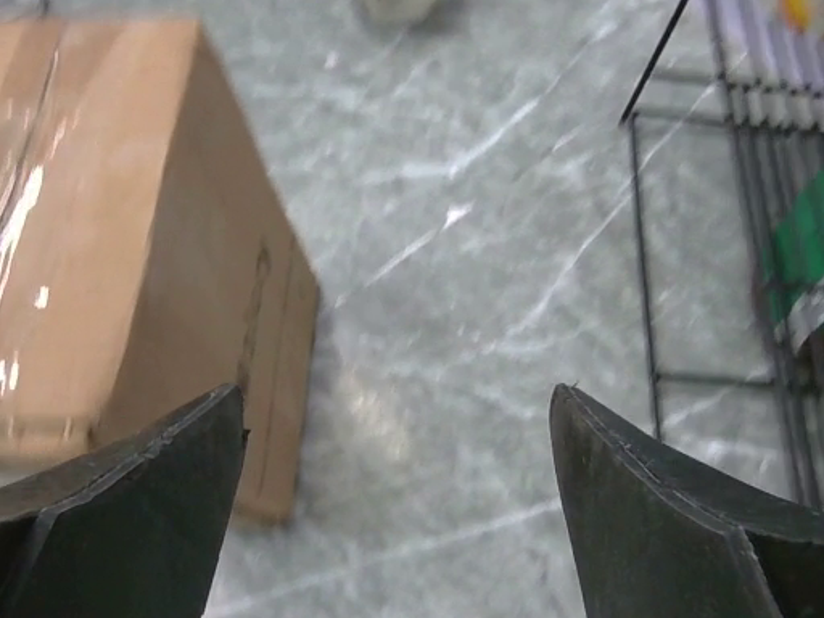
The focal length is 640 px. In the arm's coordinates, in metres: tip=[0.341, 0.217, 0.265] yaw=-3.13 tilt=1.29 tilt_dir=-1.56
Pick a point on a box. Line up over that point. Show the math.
Box: pixel (100, 264)
Spot straight below the gripper: (418, 523)
Error right in the image: about -0.096 m
Error up in the image: about 0.054 m
Image right, in the arm's axes = (cos(yaw), sin(yaw)) = (cos(-3.13), sin(-3.13)) = (-1.000, -0.012)
Image up, in the arm's axes = (-sin(yaw), cos(yaw)) = (0.012, -1.000)
Move = error right * image right + error up * image up = -0.096 * (-1.000, -0.012) + 0.054 * (0.012, -1.000) = (0.097, -0.053) m
New position = tip + move = (0.341, 0.217) + (0.097, -0.053) = (0.438, 0.164) m
Distance to move = sqrt(0.097^2 + (-0.053)^2) = 0.111 m
Lined up before the move (within 0.02 m)? 0.111 >= 0.02, so no
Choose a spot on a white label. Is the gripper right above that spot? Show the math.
White label: pixel (815, 308)
Spot straight below the gripper: (418, 523)
Error right in the image: about 0.220 m
Error up in the image: about 0.103 m
Image right, in the arm's axes = (cos(yaw), sin(yaw)) = (cos(-3.13), sin(-3.13)) = (-1.000, -0.012)
Image up, in the arm's axes = (-sin(yaw), cos(yaw)) = (0.012, -1.000)
Move = error right * image right + error up * image up = 0.220 * (-1.000, -0.012) + 0.103 * (0.012, -1.000) = (-0.219, -0.106) m
New position = tip + move = (0.341, 0.217) + (-0.219, -0.106) = (0.122, 0.111) m
Distance to move = sqrt((-0.219)^2 + (-0.106)^2) = 0.243 m
Lined up (within 0.02 m)? 0.243 >= 0.02, so no
